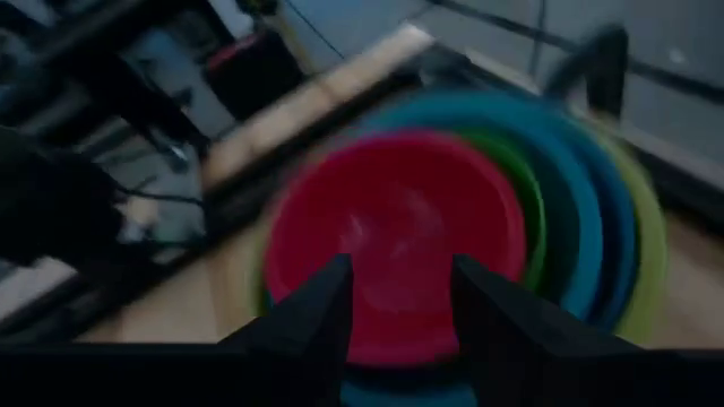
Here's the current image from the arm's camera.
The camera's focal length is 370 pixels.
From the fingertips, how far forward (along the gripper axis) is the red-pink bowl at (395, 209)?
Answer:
0.093 m
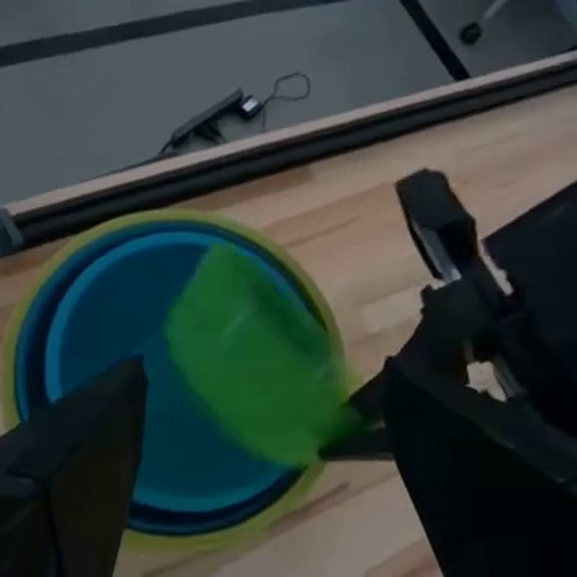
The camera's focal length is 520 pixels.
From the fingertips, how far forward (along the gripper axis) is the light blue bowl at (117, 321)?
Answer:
0.171 m
